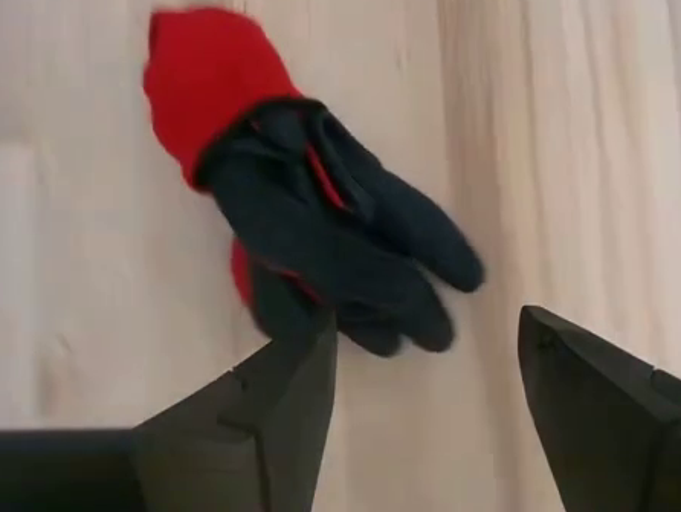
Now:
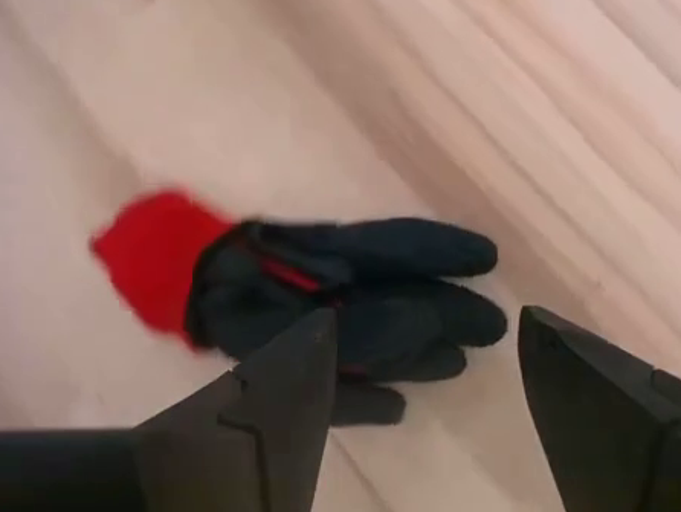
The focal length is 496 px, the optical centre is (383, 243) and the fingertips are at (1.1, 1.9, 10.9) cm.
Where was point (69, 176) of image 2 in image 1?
out of view
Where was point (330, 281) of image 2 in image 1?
[357, 210]
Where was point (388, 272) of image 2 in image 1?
[393, 236]
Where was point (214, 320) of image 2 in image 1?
[234, 165]
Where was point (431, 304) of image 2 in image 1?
[403, 284]
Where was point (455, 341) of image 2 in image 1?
[402, 329]
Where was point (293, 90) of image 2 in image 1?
[415, 24]
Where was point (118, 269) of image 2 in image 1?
[158, 62]
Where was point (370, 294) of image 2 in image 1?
[373, 243]
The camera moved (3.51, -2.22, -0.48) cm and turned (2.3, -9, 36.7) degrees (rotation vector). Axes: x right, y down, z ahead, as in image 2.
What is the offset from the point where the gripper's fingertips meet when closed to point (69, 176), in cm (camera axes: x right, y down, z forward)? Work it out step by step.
Same point in image 1: out of view, so can't triangulate
Depth by eye ≈ 27.3 cm
Right of the camera ≈ -17.5 cm
Down from the camera ≈ -3.7 cm
Offset = (right, down, depth) - fingertips = (-17.5, -3.7, 27.3) - (1.1, 1.9, 10.9) = (-18.6, -5.6, 16.4) cm
Would closing now pinch that exact spot? no
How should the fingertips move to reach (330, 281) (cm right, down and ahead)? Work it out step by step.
Same point in image 1: (357, 210)
Lens distortion: small
Corrected for the turn = (357, 210) rotated by (-2.3, 9, -36.7) degrees = (421, 227)
Parallax in x = 421 - 330 = 91 px
Pixels from centre = 421 - 383 = 38 px
Depth = (focal length × move right - pixels from centre × move ahead) / parallax = (496 × 3.51 - 38 × (-0.48)) / 91 = (1740.96 - (-18.24)) / 91 = 1759.2 / 91 = 19.3 cm
Right of the camera = (x - centre x) × depth / focal length = (330 - 383) × 19.3 / 496 = -2.1 cm
Down from the camera = (y - centre y) × depth / focal length = (281 - 243) × 19.3 / 496 = 1.5 cm
Offset = (right, down, depth) - fingertips = (-2.1, 1.5, 19.3) - (1.1, 1.9, 10.9) = (-3.2, -0.4, 8.4) cm
Would closing now pinch that exact spot? no
